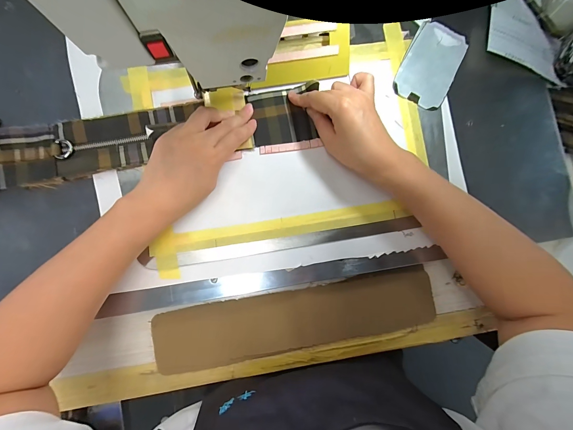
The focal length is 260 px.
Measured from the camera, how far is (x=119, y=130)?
0.33m

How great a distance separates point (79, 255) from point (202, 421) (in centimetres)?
20.2

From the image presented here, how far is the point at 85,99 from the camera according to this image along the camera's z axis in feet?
1.09

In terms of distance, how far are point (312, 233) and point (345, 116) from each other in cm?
14.3

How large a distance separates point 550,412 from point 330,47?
16.20 inches

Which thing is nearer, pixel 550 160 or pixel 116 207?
pixel 116 207

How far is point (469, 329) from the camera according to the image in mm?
356

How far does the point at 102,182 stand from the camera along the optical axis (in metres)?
0.33

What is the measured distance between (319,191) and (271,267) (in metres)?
0.12

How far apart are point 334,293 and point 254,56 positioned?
286 mm

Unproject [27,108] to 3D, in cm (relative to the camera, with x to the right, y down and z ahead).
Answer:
(-32.4, -13.3, 33.0)

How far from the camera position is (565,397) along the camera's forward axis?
0.664 ft

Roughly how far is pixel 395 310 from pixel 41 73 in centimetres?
55.2

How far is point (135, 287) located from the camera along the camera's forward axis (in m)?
0.32

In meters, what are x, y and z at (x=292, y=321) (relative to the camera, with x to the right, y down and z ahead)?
(0.008, 0.141, 0.346)

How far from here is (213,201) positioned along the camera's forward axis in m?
0.34

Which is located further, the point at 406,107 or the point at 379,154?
the point at 406,107

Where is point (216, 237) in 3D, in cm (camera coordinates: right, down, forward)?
(-8.7, 2.8, 32.7)

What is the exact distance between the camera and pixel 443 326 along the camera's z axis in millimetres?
354

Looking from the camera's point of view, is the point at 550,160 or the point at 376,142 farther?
the point at 550,160

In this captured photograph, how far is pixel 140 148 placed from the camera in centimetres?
32.6
